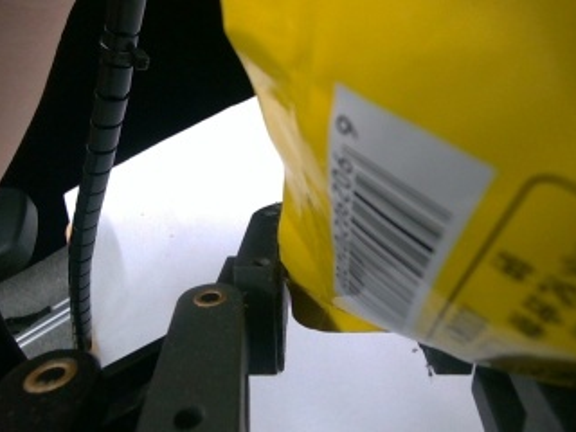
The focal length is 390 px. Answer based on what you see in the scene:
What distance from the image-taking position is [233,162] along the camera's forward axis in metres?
0.341

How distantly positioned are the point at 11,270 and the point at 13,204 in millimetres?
49

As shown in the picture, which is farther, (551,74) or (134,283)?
(134,283)

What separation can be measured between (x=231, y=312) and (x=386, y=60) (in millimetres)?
48

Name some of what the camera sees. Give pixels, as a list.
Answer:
- white barcode label (400, 234)
- yellow snack bag (488, 153)

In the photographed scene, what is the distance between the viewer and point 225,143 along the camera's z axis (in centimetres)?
36.4

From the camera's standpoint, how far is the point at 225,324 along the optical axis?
0.216 feet

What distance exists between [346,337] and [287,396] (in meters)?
0.043

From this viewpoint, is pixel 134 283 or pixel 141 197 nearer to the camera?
pixel 134 283

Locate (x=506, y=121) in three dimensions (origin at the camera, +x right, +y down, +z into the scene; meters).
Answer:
(0.020, -0.009, 0.035)

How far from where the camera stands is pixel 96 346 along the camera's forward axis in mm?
250

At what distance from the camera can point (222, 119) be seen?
395 mm

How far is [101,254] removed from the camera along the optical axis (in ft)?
1.008

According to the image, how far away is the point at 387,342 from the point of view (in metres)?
0.203

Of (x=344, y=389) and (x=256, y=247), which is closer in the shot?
(x=256, y=247)

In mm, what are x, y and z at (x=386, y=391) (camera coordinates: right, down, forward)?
(48, 86, 188)

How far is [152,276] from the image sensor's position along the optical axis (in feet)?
0.913

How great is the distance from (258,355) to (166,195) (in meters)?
0.275
